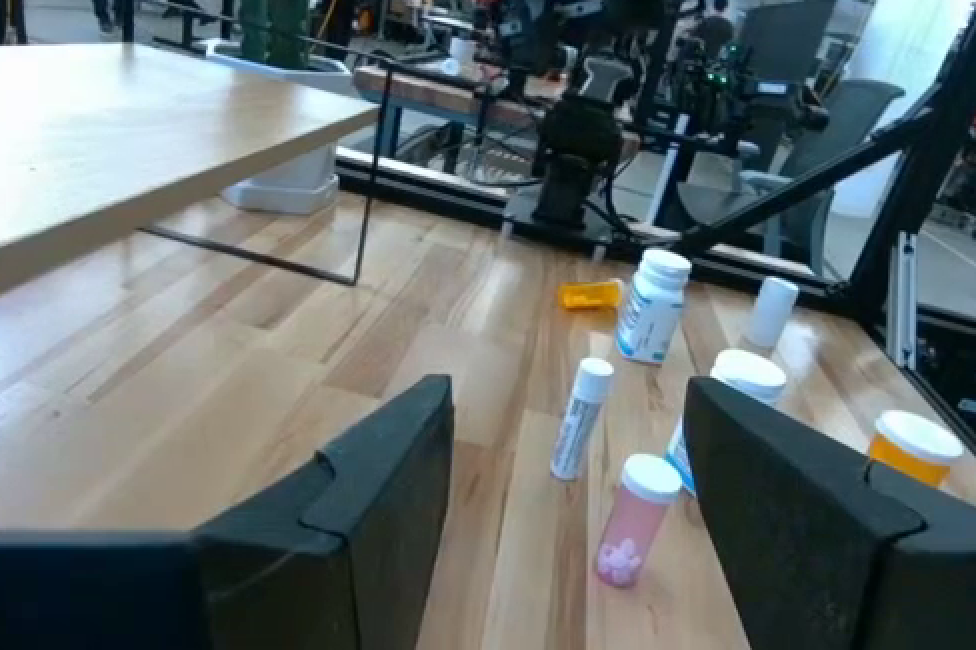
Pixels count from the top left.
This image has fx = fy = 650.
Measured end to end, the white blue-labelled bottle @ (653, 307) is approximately nine centimetres.
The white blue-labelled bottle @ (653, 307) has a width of four centimetres.
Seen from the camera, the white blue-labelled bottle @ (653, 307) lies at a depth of fifty-one centimetres.
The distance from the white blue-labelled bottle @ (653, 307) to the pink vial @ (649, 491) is twenty-four centimetres.
